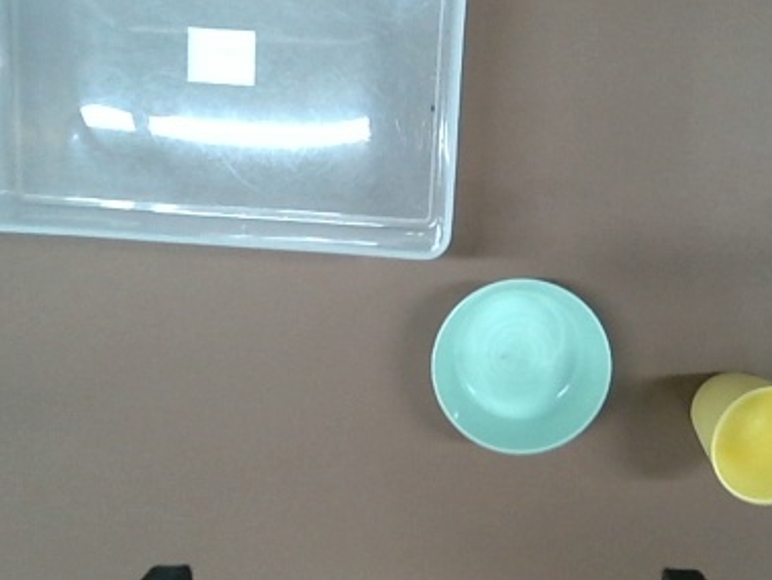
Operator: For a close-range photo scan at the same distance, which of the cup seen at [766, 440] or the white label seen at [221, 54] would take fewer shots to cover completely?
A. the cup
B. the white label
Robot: B.
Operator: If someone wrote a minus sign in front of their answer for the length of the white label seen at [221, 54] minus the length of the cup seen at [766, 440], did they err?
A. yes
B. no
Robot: B.
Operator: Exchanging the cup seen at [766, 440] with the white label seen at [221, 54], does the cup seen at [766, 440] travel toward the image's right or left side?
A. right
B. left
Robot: B.
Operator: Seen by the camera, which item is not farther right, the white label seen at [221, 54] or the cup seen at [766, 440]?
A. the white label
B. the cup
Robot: A.
